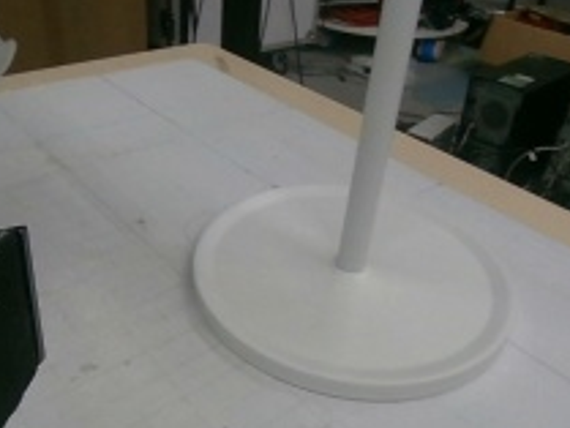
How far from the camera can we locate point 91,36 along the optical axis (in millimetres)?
2053

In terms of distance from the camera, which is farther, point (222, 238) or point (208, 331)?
point (222, 238)

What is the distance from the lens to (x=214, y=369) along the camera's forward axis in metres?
0.323

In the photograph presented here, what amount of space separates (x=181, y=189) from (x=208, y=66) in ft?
0.990

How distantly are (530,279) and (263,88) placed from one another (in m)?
0.423

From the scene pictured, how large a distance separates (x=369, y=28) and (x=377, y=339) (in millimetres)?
2798

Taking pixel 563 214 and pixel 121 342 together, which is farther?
pixel 563 214

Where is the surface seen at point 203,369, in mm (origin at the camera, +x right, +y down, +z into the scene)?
(-45, 85, 322)

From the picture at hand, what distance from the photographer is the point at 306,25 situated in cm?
280.8

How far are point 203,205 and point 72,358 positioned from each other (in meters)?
0.176

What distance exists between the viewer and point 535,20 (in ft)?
8.825

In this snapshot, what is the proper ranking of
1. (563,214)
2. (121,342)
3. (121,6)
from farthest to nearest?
(121,6)
(563,214)
(121,342)

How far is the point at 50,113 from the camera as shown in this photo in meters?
0.589

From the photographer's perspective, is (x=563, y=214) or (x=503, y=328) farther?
(x=563, y=214)

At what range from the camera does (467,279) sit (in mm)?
393

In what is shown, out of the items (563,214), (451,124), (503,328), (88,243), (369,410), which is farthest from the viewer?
(451,124)

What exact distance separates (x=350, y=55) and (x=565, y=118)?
133.1 centimetres

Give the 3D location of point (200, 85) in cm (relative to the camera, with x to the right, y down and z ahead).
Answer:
(-9.8, -14.8, 68.2)

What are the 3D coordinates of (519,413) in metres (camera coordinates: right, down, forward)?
(0.123, 0.105, 0.316)

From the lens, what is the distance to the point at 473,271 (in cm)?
40.2

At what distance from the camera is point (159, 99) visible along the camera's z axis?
2.110 ft

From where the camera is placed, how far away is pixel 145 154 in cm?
53.0

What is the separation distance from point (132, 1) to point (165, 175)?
182.5 cm
